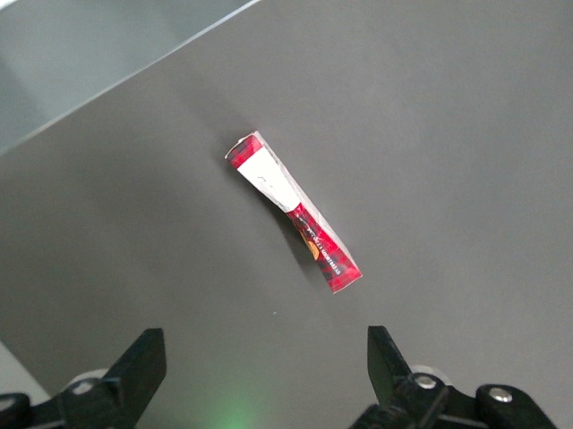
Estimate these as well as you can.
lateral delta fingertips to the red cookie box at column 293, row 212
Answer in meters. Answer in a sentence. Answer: To line the gripper up with the red cookie box at column 293, row 212, it needs to move 0.018 meters to the right.
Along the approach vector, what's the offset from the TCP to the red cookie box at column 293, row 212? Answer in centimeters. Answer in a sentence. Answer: The forward distance from the fingertips along the gripper's axis to the red cookie box at column 293, row 212 is 23.3 centimeters.
